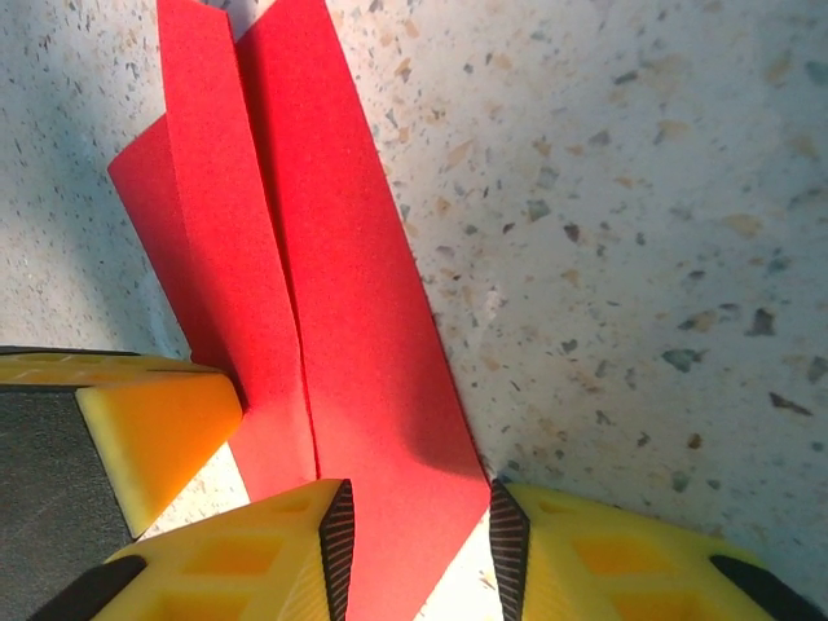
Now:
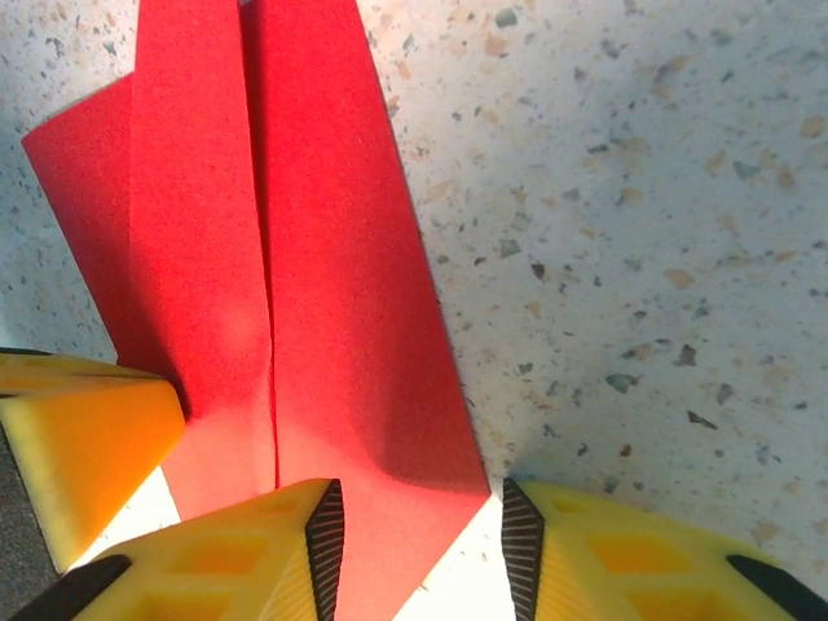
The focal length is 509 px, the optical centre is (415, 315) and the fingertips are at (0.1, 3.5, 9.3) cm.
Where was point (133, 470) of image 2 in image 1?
[195, 453]
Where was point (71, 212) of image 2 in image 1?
[146, 227]
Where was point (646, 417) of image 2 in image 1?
[716, 401]
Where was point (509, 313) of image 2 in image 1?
[545, 284]
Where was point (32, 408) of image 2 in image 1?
[104, 397]
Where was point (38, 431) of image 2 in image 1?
[109, 416]
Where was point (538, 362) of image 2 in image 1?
[583, 339]
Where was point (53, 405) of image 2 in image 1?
[121, 394]
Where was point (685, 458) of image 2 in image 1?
[771, 452]
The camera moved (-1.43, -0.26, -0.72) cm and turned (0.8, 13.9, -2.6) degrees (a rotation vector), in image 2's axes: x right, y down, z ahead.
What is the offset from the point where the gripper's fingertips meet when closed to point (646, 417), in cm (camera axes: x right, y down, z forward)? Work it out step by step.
In image 1: (716, 401)
Lens distortion: small
Without the rotation = (716, 401) rotated by (-0.8, -13.9, 2.6) degrees = (564, 409)
Shift in x = 564 - 646 = -82 px
Pixels from centre = 564 - 415 = 149 px
Depth = (focal length × move right - pixels from centre × move ahead) / shift = (509 × (-1.43) - 149 × (-0.72)) / (-82) = (-727.87 - (-107.28)) / (-82) = -620.59 / (-82) = 7.6 cm
Right of the camera = (x - centre x) × depth / focal length = (646 - 415) × 7.6 / 509 = 3.4 cm
Down from the camera = (y - centre y) × depth / focal length = (417 - 315) × 7.6 / 509 = 1.5 cm
From the fingertips = (right, down, depth) - fingertips = (3.4, 1.5, 7.6) - (0.1, 3.5, 9.3) = (3.3, -2.0, -1.7) cm
Would the fingertips close on that exact spot? no
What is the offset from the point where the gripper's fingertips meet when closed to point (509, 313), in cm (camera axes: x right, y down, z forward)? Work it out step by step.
In image 1: (545, 284)
Lens distortion: small
Without the rotation = (545, 284) rotated by (-0.8, -13.9, 2.6) degrees = (420, 295)
Shift in x = 420 - 509 = -89 px
Pixels from centre = 420 - 415 = 5 px
Depth = (focal length × move right - pixels from centre × move ahead) / shift = (509 × (-1.43) - 5 × (-0.72)) / (-89) = (-727.87 - (-3.6)) / (-89) = -724.27 / (-89) = 8.1 cm
Right of the camera = (x - centre x) × depth / focal length = (509 - 415) × 8.1 / 509 = 1.5 cm
Down from the camera = (y - centre y) × depth / focal length = (313 - 315) × 8.1 / 509 = 0.0 cm
From the fingertips = (right, down, depth) - fingertips = (1.5, 0.0, 8.1) - (0.1, 3.5, 9.3) = (1.4, -3.5, -1.2) cm
Would the fingertips close on that exact spot? no
